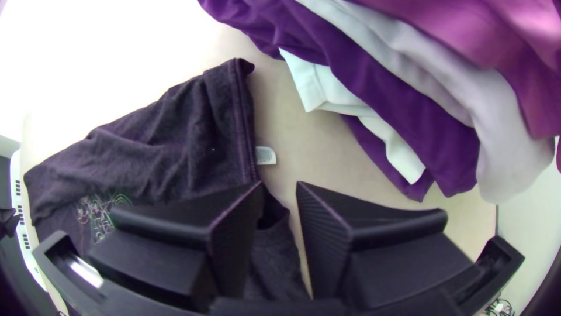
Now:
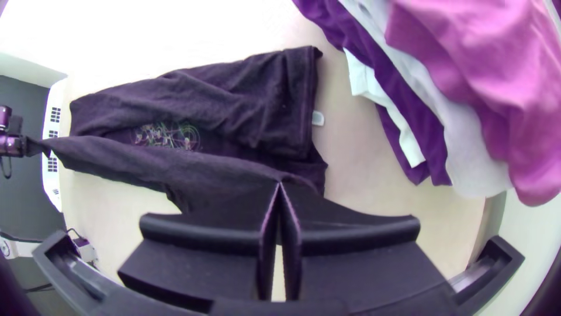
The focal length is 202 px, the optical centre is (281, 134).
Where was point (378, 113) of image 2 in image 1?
[349, 127]
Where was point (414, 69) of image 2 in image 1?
[396, 37]
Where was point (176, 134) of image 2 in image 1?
[110, 206]
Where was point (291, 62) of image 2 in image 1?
[212, 86]
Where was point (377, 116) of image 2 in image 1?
[347, 132]
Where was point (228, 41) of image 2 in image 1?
[146, 82]
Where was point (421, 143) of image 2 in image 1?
[419, 149]
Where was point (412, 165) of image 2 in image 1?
[411, 180]
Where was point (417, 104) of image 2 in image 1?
[407, 95]
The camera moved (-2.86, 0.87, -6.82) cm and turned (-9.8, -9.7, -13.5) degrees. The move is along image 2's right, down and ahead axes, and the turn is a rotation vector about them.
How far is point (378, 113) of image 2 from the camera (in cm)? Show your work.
In image 1: (349, 127)
Lens distortion: too large to triangulate
Depth ≈ 23.5 cm
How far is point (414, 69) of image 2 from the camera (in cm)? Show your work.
In image 1: (396, 37)
Lens distortion: too large to triangulate
Depth ≈ 12.0 cm
